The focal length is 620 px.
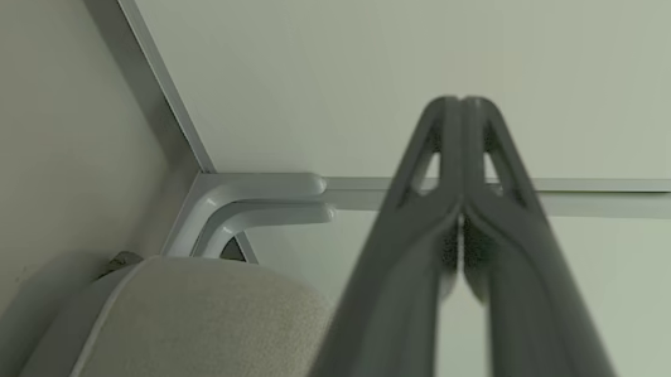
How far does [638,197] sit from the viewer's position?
809 mm

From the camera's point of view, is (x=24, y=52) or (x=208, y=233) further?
(x=208, y=233)

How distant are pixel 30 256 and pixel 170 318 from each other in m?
0.178

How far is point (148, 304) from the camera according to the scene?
75.6 centimetres

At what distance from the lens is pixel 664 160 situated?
30.04 inches

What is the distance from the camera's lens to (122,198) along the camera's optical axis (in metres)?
0.934

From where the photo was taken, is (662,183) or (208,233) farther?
(208,233)

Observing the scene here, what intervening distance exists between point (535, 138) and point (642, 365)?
0.557 metres

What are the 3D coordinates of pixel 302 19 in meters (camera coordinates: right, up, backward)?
(-0.038, 0.200, -0.728)

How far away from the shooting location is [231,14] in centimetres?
74.3

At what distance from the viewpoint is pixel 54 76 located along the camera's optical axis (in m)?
0.803

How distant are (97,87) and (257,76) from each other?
0.772 feet

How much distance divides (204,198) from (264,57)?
26.9 cm

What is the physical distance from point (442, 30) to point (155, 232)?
0.560 meters

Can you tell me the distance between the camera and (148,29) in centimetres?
78.0

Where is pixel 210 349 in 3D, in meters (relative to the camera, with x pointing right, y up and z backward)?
(-0.128, -0.169, -0.697)

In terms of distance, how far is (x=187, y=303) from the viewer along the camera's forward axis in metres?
0.744

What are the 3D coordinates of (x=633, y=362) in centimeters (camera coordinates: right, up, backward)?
(53.0, -31.4, -105.4)

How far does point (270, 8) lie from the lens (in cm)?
72.5

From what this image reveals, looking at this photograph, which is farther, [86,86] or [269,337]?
[86,86]

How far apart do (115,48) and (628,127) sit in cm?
69.2
